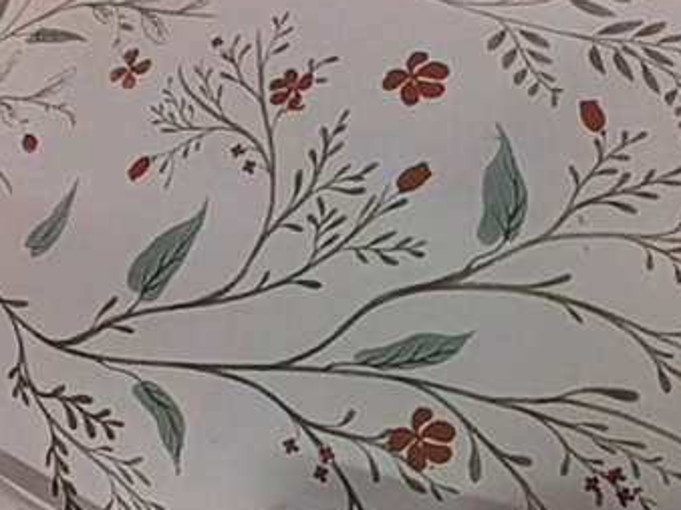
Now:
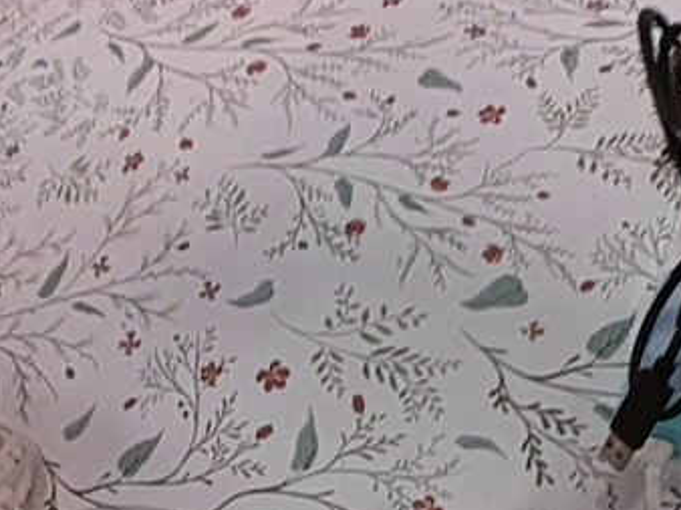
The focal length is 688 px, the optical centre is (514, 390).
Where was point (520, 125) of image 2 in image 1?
out of view
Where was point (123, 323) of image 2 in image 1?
[118, 40]
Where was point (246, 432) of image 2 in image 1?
[377, 182]
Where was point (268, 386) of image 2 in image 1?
[410, 95]
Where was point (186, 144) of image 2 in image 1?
out of view
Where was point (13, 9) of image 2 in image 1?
out of view
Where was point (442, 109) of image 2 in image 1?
out of view
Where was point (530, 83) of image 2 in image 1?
out of view
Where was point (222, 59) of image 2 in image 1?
out of view
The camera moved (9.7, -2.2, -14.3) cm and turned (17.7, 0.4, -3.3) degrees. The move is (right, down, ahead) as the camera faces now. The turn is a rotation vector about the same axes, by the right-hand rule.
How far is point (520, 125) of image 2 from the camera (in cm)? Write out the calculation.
Same point in image 1: out of view, so can't triangulate
Depth ≈ 38.8 cm
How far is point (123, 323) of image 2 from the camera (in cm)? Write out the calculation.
Same point in image 1: (118, 40)
Lens distortion: too large to triangulate
Depth ≈ 34.3 cm
